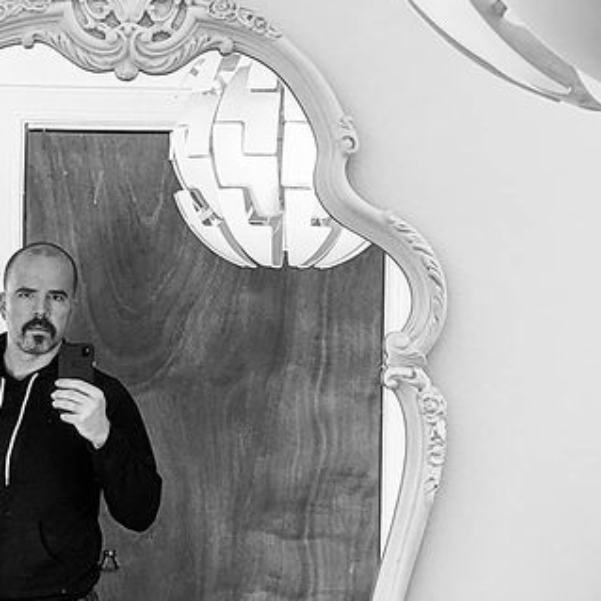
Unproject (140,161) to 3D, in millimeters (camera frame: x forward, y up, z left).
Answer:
(1895, 185, 213)

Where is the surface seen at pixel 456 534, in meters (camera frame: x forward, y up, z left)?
(1.91, -0.32, -0.21)

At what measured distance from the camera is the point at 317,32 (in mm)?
1950

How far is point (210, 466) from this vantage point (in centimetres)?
188

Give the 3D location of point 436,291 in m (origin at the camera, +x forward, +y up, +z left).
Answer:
(1.90, 0.01, -0.18)

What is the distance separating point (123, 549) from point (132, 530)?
3 centimetres

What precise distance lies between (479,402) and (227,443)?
1.14ft

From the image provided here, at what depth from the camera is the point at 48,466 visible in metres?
1.86

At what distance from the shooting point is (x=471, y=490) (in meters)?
1.92

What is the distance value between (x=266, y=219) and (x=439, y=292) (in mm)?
251

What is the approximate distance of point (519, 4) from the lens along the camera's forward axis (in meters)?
0.67

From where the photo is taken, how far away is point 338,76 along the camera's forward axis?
6.39 feet

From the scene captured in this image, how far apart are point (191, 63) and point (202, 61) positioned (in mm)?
16

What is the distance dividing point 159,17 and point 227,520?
675 mm

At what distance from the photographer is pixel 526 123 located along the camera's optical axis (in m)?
1.96

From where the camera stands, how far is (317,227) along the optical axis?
6.26ft

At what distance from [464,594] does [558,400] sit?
29cm

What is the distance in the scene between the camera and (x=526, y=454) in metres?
1.93
